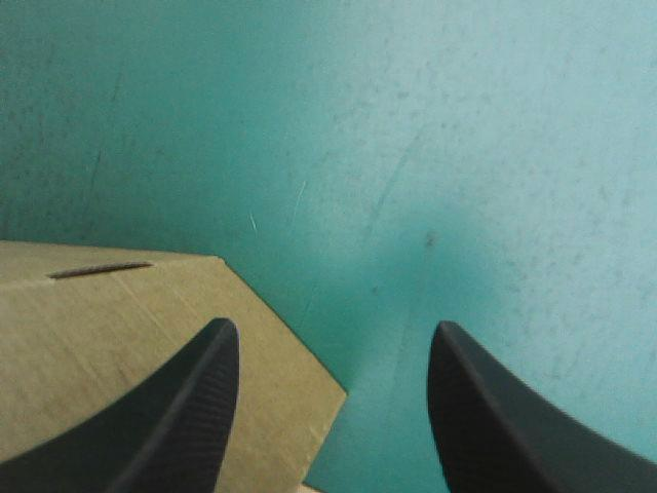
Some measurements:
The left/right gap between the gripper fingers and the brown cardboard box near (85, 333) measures 8 centimeters left.
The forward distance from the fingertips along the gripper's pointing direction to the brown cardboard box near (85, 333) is 4 centimeters.
